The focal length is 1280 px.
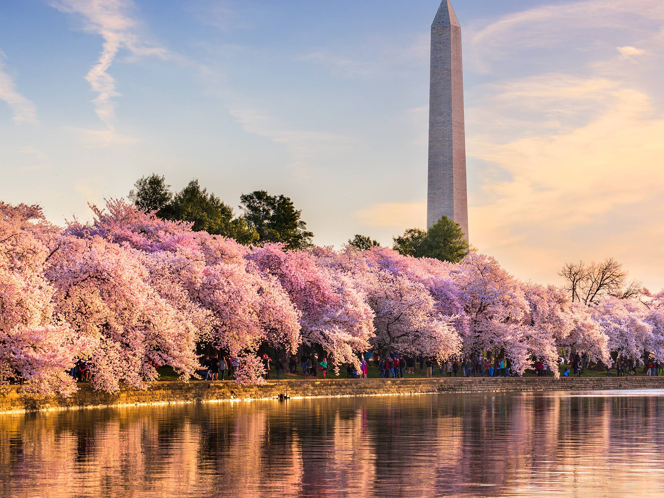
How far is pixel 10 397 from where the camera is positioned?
55.0 meters

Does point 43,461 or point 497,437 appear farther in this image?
point 497,437

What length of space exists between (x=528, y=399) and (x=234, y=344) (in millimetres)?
18254

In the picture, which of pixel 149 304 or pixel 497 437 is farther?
pixel 149 304

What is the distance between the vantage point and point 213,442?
116ft

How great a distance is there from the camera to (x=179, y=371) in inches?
2721

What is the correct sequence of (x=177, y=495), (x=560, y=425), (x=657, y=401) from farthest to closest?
(x=657, y=401) → (x=560, y=425) → (x=177, y=495)

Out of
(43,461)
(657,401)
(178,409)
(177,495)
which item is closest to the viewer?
(177,495)

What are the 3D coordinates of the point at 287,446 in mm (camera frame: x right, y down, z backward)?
(-1166, 5209, -33688)

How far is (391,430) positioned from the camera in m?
41.6

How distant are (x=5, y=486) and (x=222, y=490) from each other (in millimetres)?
3941

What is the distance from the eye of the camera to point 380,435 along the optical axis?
126 ft

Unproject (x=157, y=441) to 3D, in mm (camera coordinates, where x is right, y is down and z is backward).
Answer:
(-4838, 5356, -35376)

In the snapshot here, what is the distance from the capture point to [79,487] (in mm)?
22423

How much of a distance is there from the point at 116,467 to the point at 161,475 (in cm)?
233

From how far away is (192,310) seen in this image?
237 feet

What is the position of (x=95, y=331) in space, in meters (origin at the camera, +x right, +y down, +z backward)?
(-11.30, 3.95, -61.08)

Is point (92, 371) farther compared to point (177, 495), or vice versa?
point (92, 371)

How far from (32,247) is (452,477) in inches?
1467

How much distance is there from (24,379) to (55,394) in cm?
153

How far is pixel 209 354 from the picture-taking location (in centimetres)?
7933

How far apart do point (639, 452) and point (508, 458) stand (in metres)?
3.97

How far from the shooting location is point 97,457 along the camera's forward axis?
2942cm
